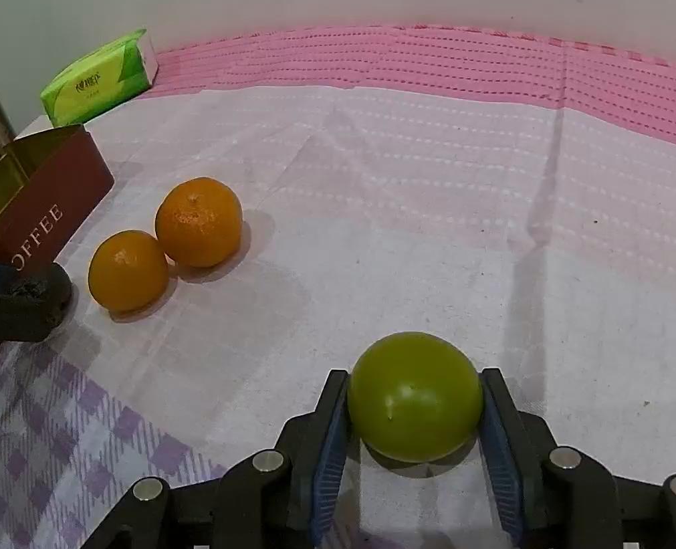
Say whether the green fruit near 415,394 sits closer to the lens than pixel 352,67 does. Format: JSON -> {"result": true}
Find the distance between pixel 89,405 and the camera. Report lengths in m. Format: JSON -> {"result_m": 0.146}
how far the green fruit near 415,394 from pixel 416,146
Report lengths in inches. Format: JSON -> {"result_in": 6.1}
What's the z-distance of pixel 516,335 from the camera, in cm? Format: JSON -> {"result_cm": 12.9}
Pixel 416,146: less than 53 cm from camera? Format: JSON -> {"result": true}
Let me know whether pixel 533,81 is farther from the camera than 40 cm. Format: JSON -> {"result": false}
